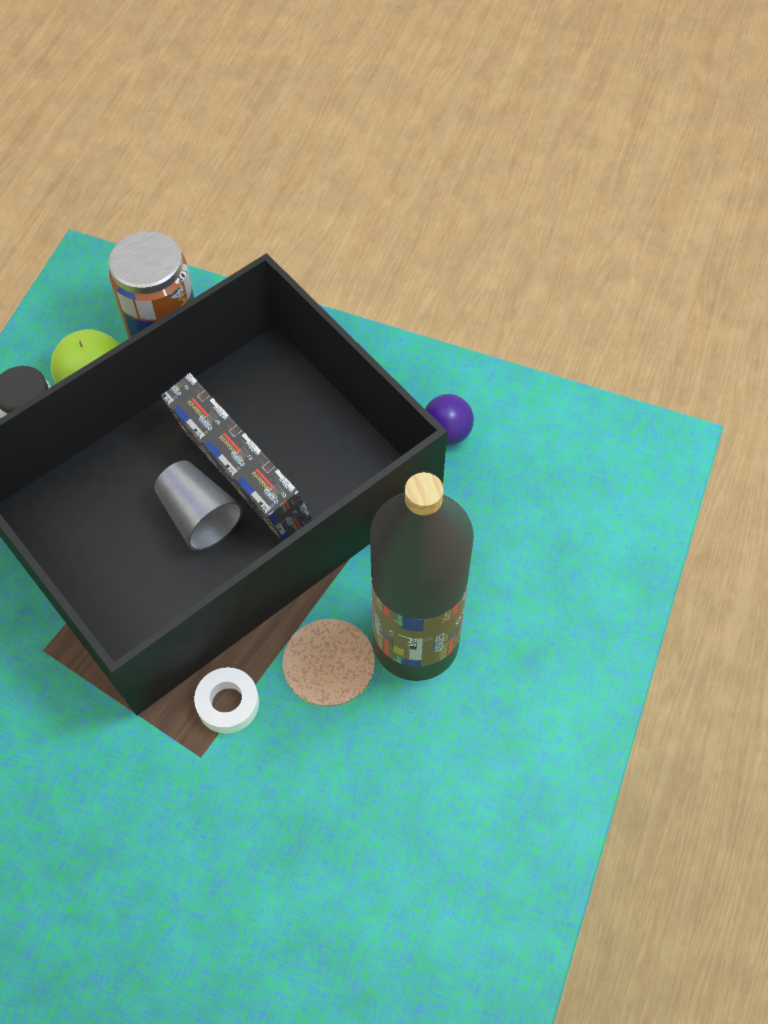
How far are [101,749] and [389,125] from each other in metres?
1.975

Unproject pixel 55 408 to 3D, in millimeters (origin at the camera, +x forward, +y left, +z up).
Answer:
(1233, 341, 107)

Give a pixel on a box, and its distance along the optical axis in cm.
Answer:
(237, 458), 120.3 cm

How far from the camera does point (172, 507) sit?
1.223 m

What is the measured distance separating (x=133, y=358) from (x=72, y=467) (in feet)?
0.473

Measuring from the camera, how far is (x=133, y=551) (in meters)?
1.255

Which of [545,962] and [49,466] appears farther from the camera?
[49,466]

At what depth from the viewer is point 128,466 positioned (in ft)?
4.282

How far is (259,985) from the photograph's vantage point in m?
1.053

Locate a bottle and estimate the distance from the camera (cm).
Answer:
(419,579), 98.3 cm

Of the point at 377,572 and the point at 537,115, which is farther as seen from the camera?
the point at 537,115

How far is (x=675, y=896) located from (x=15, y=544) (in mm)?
1289

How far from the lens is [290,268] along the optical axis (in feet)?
8.367

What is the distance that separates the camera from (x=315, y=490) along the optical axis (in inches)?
50.79

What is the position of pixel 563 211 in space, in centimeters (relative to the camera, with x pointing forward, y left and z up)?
(262.5, -39.7, 66.4)

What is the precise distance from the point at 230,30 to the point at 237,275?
188.1 centimetres

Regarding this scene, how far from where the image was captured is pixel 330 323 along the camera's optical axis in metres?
1.252

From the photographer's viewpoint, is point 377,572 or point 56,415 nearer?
point 377,572

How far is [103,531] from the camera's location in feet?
4.156
